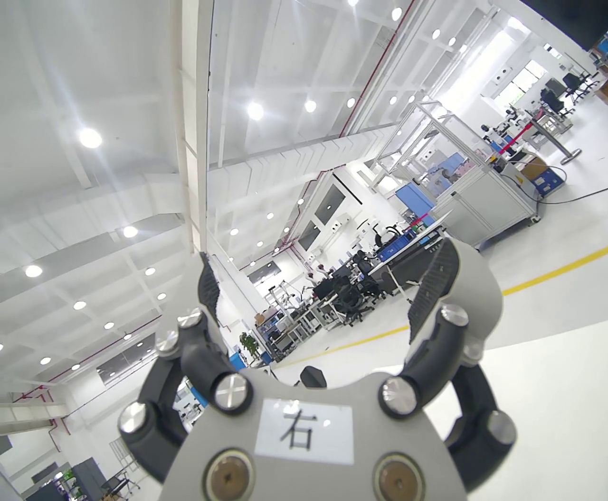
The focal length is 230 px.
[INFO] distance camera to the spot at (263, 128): 438.9 centimetres
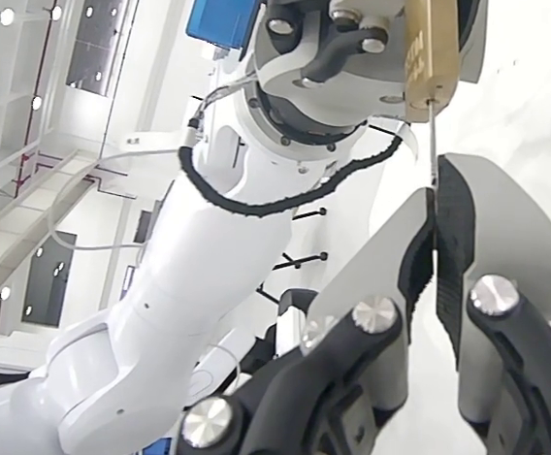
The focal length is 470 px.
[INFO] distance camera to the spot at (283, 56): 18.4 centimetres
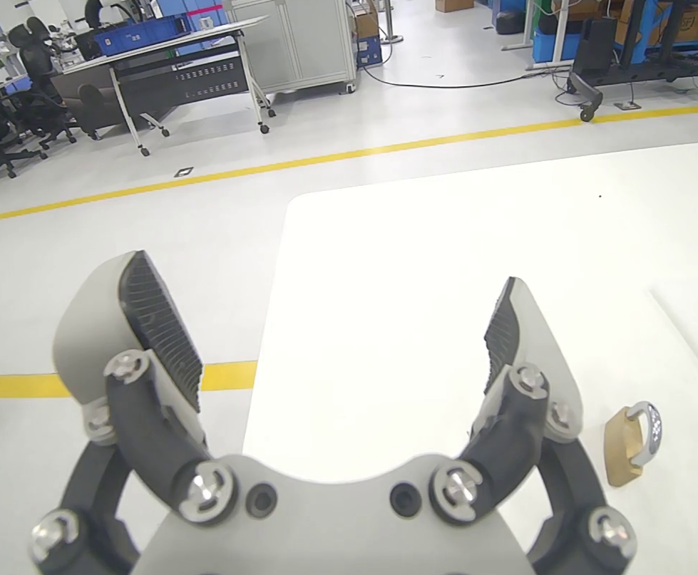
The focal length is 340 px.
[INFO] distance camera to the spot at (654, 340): 28.6 centimetres
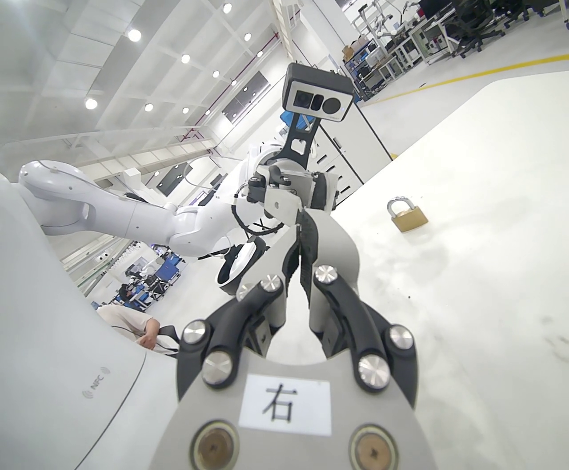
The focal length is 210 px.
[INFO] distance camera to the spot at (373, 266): 34.9 centimetres
